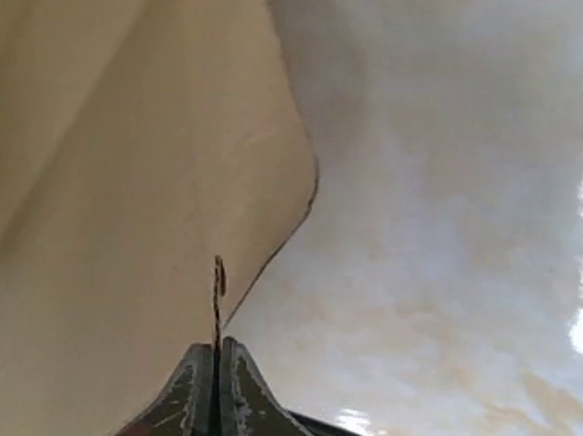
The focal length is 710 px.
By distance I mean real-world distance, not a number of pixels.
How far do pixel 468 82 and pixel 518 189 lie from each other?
4.1 centimetres

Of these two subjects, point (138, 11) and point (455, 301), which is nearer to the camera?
point (455, 301)

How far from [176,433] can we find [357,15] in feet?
0.69

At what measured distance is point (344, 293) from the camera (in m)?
0.31

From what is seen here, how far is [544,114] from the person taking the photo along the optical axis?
242 millimetres

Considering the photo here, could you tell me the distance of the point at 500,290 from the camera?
267 mm

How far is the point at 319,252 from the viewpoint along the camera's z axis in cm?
30.8

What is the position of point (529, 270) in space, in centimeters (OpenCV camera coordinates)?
(8.4, 1.9, 25.9)

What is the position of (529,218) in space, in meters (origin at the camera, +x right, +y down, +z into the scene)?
(0.082, 0.000, 0.254)

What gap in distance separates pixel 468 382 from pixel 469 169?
8.6 centimetres

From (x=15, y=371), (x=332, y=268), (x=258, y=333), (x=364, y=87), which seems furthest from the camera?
(x=15, y=371)

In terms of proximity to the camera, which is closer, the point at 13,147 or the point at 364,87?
the point at 364,87

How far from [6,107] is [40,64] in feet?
0.14

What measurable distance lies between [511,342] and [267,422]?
19.4 centimetres

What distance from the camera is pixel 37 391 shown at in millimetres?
341

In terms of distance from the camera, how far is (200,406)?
10.2 cm

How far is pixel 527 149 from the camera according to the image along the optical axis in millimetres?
248

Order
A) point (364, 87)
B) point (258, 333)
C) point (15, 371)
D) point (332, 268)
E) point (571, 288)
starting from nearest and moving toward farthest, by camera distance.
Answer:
point (571, 288) → point (364, 87) → point (332, 268) → point (258, 333) → point (15, 371)

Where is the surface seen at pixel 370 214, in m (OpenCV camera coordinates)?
(0.031, -0.001, 0.289)

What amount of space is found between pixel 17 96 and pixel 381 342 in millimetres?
239

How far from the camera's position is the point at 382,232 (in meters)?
0.29

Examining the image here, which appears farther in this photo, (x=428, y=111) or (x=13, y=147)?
(x=13, y=147)

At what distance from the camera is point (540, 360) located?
0.27 metres
